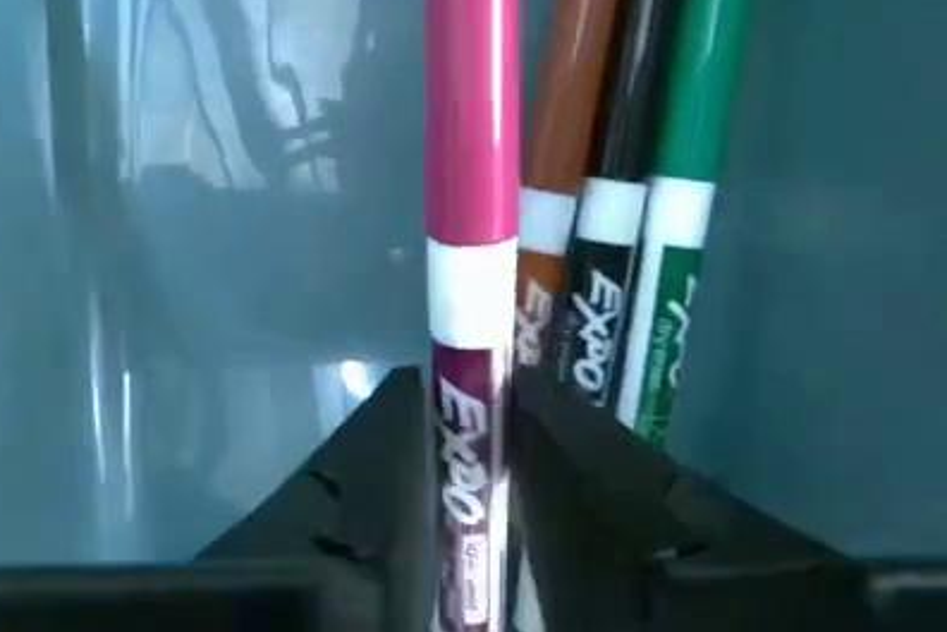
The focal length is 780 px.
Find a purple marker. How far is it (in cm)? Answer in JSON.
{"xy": [462, 231], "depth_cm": 8.9}
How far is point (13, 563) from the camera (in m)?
0.125
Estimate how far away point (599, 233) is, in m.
0.135
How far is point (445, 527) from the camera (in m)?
0.098
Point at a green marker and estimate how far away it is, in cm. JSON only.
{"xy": [711, 32], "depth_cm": 12.9}
